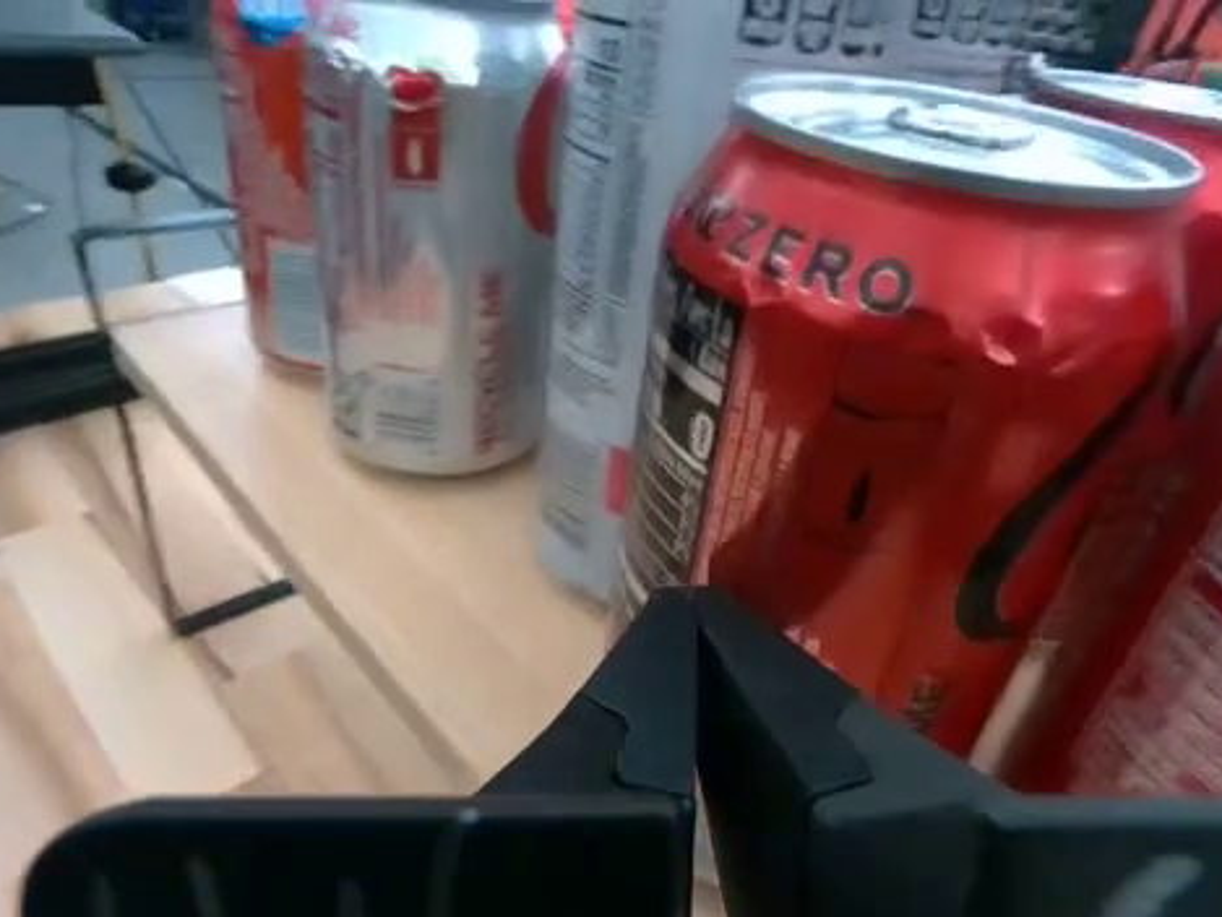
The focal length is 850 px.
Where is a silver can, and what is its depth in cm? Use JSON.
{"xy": [418, 248], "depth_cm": 19.7}
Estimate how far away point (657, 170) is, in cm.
14.5
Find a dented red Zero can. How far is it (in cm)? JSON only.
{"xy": [915, 392], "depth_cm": 9.9}
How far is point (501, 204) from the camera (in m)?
0.195
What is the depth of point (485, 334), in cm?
21.3
